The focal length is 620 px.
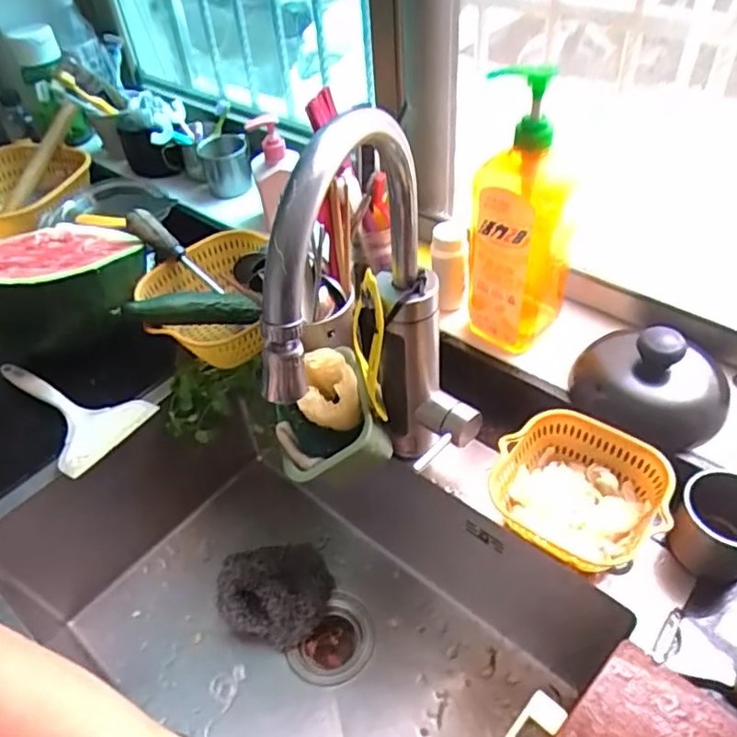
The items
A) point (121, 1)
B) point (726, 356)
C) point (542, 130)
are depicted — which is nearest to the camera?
point (542, 130)

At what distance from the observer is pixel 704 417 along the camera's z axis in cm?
59.3

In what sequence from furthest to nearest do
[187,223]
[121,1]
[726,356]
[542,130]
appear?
[121,1] → [187,223] → [726,356] → [542,130]

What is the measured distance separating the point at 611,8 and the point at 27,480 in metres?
0.911

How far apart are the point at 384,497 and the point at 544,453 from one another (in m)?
0.282

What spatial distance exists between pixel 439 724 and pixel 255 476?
39.4 cm

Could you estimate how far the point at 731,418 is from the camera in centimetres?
59.0

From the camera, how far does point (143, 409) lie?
0.704m

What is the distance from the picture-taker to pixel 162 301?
71.1 cm

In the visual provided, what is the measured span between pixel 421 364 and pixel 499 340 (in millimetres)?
154

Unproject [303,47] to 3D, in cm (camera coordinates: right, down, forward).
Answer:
(-25.7, -127.2, 244.7)

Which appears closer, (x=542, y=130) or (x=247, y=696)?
(x=542, y=130)

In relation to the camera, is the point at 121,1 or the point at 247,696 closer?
the point at 247,696

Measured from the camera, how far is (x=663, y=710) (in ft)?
1.495

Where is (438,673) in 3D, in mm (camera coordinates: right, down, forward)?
(81, 349, 709)

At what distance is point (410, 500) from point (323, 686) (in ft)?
0.821

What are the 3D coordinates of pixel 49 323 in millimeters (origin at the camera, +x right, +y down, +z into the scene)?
(-387, -54, 748)

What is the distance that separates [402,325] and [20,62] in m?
0.940

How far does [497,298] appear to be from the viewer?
657 mm

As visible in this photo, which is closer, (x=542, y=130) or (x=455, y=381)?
(x=542, y=130)

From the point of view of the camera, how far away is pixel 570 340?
0.754 m

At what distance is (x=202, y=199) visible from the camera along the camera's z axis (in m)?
0.972

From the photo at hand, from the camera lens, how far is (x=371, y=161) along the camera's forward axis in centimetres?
65.7
